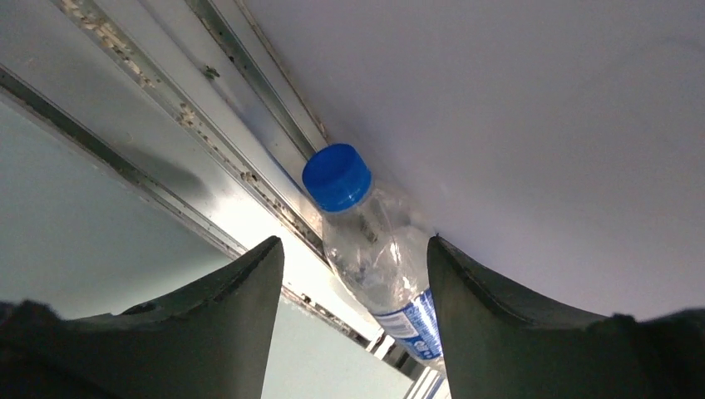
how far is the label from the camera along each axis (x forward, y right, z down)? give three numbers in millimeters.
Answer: (213, 33, 74)
